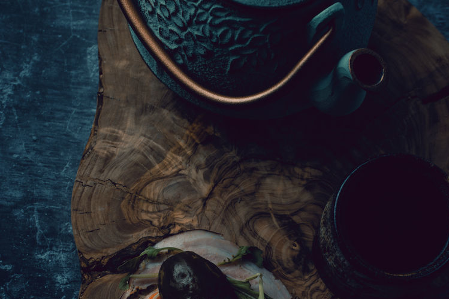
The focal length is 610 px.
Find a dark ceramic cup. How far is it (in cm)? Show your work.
Location: (389, 227)
Opposite edges: (328, 284), (446, 175)
Size in pixels = sqrt((446 - 328)^2 + (284 - 175)^2) = 161 px
Real size: about 8.8 cm
Distance from the camera = focal length * real size / size in pixels = 610 * 8.8 / 161 = 33.3 cm
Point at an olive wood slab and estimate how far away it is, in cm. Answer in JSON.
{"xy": [275, 186], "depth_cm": 37.4}
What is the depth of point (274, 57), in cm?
30.5
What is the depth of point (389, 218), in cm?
34.1
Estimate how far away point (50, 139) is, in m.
0.455
